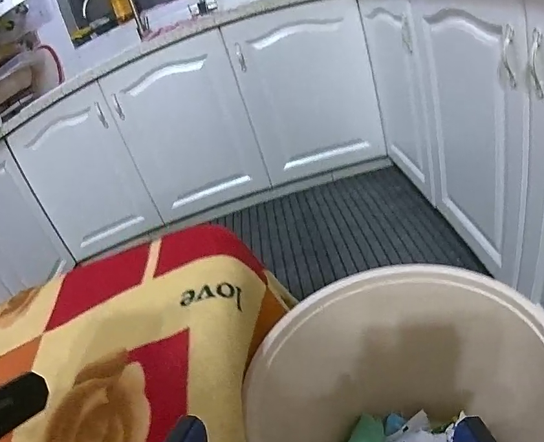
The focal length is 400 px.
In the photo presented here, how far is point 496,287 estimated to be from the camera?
315 millimetres

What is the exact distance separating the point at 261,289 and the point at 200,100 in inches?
45.52

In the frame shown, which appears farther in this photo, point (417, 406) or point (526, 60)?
point (526, 60)

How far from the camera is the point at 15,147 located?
1.36 m

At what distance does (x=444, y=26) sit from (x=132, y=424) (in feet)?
2.87

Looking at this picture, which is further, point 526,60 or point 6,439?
point 526,60

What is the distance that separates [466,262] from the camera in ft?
3.23

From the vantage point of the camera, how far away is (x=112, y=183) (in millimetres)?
1501

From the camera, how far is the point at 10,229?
1.25 meters

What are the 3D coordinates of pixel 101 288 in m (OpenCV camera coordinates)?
(-0.180, 0.061, 0.388)

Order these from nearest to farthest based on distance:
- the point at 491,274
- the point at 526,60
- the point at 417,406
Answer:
the point at 417,406
the point at 526,60
the point at 491,274

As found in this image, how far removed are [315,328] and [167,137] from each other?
1.23 m

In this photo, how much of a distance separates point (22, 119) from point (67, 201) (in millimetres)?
402

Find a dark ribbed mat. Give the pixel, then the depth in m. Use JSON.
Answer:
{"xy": [352, 223], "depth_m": 1.292}

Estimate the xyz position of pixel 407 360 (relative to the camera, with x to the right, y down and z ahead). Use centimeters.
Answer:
(15.1, 15.2, 40.5)

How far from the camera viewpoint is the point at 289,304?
448 mm

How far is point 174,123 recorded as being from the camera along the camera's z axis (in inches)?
55.79

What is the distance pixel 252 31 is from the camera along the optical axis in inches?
50.40
